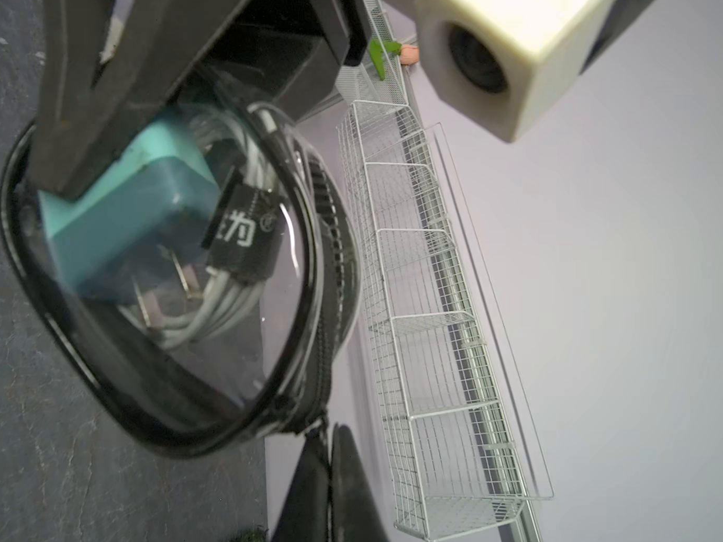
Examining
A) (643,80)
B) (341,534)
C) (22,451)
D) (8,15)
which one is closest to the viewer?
(341,534)

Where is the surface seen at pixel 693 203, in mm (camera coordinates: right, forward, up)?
(415, 490, 81)

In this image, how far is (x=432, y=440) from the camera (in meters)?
0.54

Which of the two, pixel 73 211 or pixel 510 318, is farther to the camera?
pixel 510 318

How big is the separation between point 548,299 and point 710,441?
0.655 ft

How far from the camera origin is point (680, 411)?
0.45 m

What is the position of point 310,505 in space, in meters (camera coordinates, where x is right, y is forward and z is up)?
(-0.011, 0.073, -0.044)

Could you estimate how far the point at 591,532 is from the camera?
44.9 cm

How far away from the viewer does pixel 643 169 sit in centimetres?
51.9

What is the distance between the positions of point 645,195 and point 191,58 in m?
0.61

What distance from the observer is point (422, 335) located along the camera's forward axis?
0.58 m

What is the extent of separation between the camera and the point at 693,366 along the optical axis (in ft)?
1.49

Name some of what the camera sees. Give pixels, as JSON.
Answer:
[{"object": "clear case", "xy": [193, 441]}, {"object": "black strap", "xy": [241, 232]}, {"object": "coiled white cable", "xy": [199, 313]}, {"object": "teal charger block", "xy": [123, 215]}]

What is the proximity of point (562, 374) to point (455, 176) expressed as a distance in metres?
0.32

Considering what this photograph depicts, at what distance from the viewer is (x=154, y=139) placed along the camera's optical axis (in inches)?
2.75

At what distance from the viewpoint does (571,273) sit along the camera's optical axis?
1.707 feet

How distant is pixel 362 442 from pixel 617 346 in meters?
0.37

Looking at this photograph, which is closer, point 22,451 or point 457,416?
point 22,451
